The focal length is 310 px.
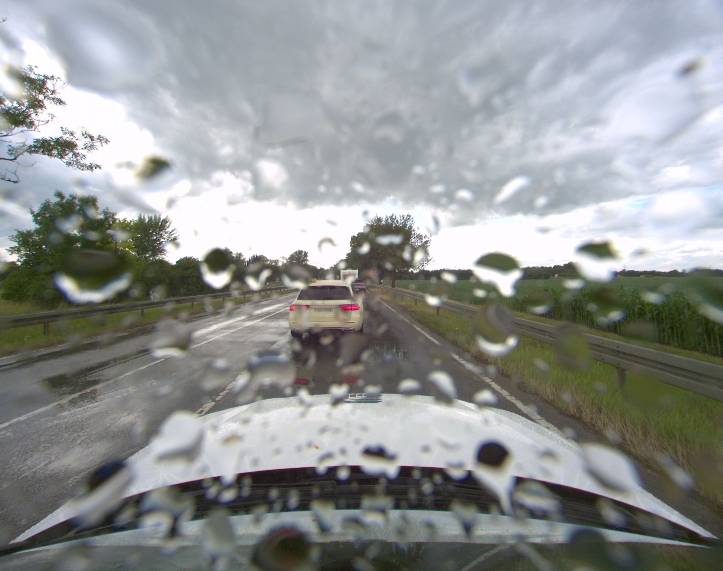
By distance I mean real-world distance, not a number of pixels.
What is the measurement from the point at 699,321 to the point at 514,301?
11.6 meters

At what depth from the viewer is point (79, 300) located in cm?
2584

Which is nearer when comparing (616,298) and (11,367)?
(11,367)

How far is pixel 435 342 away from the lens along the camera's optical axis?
24.0 ft

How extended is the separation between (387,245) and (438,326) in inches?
1634

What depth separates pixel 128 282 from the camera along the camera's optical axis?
99.1 feet

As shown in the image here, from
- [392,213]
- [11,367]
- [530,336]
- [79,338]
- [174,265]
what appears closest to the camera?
[530,336]

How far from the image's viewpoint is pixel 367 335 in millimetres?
7149

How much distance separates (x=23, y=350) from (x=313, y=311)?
6759 millimetres

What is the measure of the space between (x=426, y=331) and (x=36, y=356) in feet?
30.1

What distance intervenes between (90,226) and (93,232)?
2.84 feet

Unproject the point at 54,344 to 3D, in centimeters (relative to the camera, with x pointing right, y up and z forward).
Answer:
(-777, -147, 774)

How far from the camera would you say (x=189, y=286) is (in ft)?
130

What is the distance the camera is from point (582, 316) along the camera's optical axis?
15426mm

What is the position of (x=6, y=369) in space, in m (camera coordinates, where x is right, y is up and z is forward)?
(-8.62, -2.00, 7.43)

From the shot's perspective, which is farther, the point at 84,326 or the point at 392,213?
the point at 392,213

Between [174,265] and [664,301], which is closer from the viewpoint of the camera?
[664,301]

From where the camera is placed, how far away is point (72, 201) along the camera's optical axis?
2438cm

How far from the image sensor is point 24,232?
29.4 meters

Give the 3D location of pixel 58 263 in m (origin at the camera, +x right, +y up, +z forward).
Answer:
(-24.56, 1.76, 24.57)

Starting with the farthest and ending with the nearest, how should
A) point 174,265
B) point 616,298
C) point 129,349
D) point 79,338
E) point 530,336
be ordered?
1. point 174,265
2. point 616,298
3. point 79,338
4. point 129,349
5. point 530,336

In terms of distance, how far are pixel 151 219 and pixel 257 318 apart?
42.7 m

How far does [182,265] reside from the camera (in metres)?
39.6
